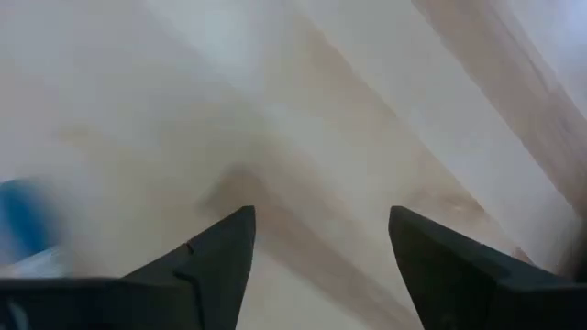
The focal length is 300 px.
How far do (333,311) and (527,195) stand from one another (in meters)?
0.128

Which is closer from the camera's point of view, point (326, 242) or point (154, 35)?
point (154, 35)

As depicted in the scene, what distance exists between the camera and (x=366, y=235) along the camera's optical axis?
138mm

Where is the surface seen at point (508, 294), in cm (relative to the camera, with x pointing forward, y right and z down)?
(5.4, 4.0, 2.4)

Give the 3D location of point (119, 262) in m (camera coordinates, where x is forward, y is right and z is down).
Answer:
(0.109, -0.064, 0.035)

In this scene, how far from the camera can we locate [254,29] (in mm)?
116

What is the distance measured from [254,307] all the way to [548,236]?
17.6 centimetres

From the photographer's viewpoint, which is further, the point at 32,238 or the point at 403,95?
the point at 403,95

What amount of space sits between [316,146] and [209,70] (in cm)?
5.2

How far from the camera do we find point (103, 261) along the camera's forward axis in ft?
0.351

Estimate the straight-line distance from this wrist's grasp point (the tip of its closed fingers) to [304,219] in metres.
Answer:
0.021

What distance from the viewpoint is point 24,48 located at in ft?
0.314

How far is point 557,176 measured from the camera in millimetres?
172

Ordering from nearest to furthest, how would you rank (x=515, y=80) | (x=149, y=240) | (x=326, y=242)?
(x=149, y=240) < (x=326, y=242) < (x=515, y=80)

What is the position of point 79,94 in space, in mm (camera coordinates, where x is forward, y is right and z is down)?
(101, -73, -24)

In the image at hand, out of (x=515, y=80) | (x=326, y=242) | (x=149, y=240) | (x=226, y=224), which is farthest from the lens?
(x=515, y=80)

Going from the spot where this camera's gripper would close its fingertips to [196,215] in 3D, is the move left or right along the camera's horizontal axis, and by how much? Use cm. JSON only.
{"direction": "left", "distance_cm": 4.8}

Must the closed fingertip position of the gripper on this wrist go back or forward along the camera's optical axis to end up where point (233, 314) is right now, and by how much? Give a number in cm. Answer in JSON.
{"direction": "back", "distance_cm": 2.6}

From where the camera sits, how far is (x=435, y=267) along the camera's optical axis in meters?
0.077

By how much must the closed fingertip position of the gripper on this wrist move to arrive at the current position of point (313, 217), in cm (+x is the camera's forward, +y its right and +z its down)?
(2.0, -0.2, 0.4)

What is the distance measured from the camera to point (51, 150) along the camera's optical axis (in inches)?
3.93

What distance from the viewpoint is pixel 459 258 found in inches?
2.68

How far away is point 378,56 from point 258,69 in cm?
5.5

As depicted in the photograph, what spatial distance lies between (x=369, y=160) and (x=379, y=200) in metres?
0.019

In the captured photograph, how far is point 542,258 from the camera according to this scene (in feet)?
0.574

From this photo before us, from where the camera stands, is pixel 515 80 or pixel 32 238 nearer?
pixel 32 238
